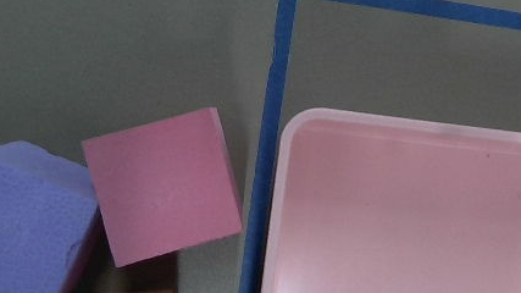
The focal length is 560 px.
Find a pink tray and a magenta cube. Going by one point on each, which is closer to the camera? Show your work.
Pink tray: at (463, 275), depth ≈ 33.2 cm
Magenta cube: at (162, 178), depth ≈ 25.7 cm
Comparison: 25.7 < 33.2
Closer: magenta cube
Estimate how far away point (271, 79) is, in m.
0.318
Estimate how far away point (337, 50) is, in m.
0.321
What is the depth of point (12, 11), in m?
0.303
